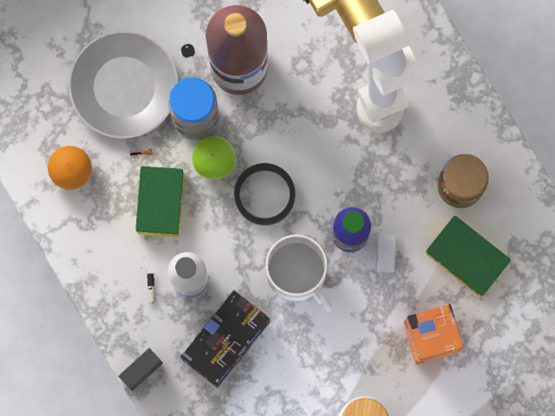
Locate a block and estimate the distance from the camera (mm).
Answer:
[386, 253], 3413 mm

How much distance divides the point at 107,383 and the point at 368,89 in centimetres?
115.8

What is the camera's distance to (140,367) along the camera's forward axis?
3351mm

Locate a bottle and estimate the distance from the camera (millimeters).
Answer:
(188,275), 3250 millimeters

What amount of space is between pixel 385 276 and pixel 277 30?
413 mm

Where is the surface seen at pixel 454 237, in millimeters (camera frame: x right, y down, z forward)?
(267, 45, 3412)

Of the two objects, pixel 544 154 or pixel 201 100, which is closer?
pixel 201 100

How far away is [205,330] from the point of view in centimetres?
334.6

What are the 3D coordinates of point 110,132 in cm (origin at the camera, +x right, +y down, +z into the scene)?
(-25.3, -11.5, 343.7)

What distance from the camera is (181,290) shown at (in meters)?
3.321

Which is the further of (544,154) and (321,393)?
(544,154)

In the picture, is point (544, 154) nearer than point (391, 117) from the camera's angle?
No

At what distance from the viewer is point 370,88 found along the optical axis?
10.763ft

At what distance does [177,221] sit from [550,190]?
0.568 m

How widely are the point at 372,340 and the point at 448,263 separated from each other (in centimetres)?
16.2

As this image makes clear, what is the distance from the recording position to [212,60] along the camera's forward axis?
3287mm

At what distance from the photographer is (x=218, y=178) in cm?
342.0

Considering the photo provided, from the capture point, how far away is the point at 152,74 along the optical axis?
346.7cm

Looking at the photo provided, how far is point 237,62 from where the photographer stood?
3231mm
